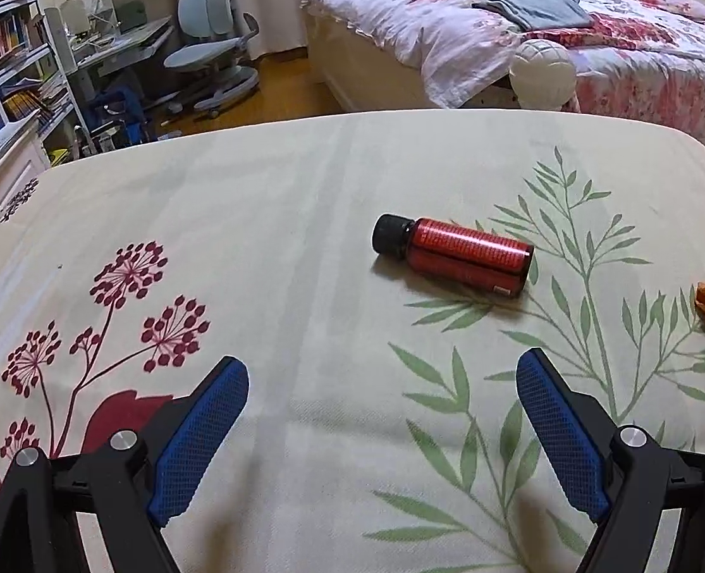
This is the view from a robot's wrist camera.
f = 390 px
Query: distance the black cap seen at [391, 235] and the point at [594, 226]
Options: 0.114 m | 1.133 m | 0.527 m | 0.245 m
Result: 0.114 m
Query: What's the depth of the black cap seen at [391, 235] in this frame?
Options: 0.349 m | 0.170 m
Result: 0.170 m
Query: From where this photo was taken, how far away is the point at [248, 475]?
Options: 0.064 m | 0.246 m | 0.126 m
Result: 0.126 m
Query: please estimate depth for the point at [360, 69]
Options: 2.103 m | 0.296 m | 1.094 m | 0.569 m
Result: 1.094 m
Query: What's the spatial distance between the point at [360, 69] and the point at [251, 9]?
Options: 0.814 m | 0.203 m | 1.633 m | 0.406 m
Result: 1.633 m
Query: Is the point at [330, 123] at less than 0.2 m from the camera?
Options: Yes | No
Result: No
